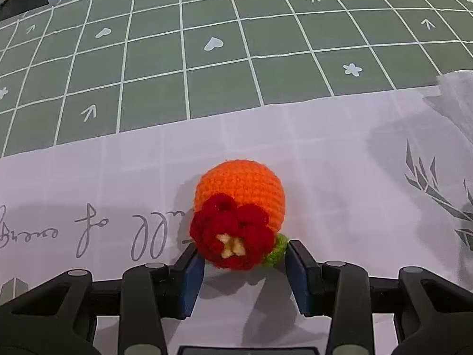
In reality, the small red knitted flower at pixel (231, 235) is 3.2 centimetres wide.
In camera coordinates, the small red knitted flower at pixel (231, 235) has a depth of 12.8 centimetres.
